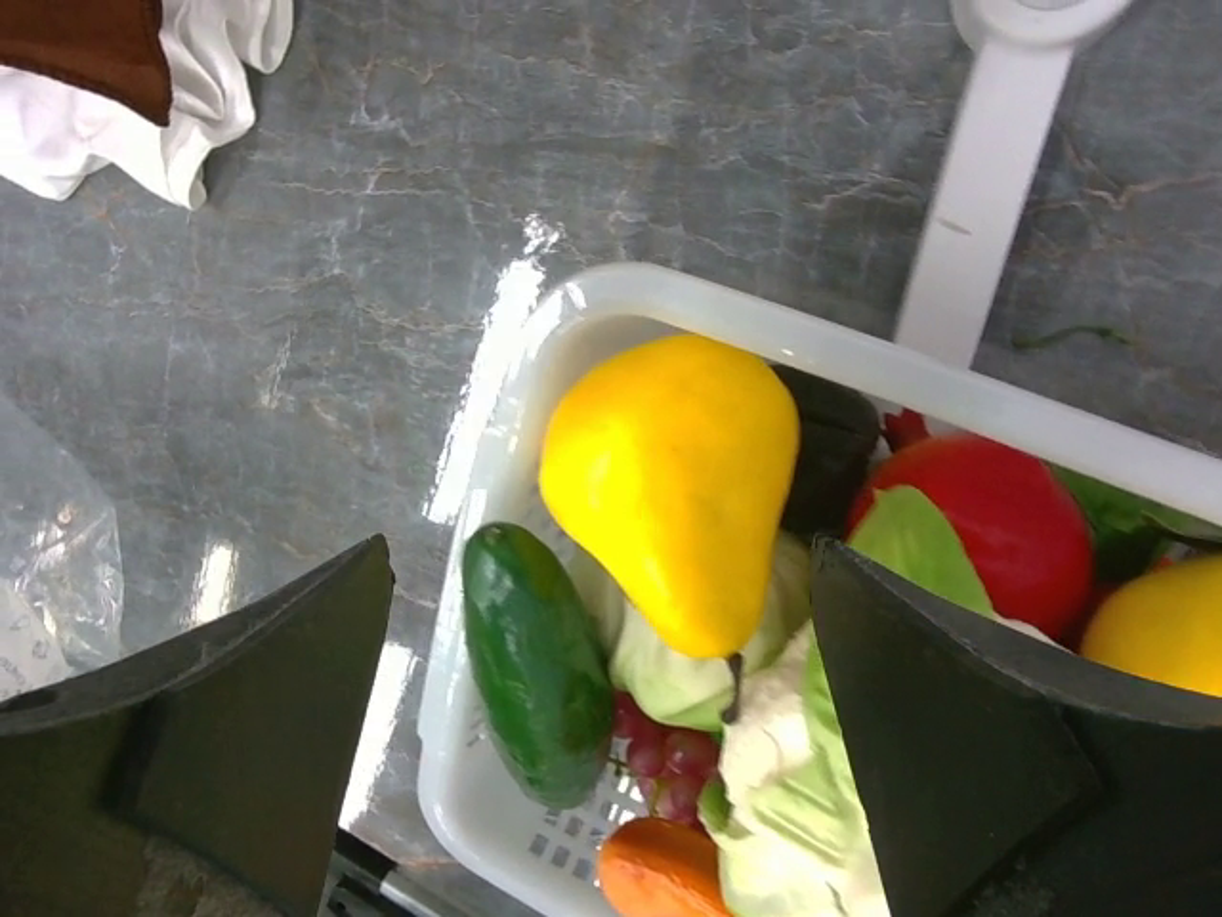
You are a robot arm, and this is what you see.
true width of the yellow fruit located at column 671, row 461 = 6.8cm
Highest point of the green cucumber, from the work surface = 14.6cm
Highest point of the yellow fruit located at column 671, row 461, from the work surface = 15.2cm
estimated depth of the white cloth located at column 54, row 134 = 37.6cm
